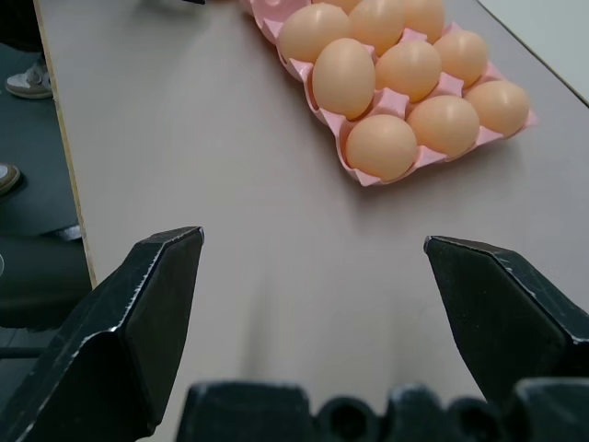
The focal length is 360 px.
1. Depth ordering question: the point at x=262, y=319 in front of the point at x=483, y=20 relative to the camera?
yes
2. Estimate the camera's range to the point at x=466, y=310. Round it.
0.08 meters
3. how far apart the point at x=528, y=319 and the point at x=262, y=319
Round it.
0.14 meters
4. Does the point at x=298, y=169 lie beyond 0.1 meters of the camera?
yes
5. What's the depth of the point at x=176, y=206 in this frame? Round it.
0.21 meters
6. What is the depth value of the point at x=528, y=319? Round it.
0.06 meters
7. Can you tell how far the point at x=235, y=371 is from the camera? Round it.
0.17 meters
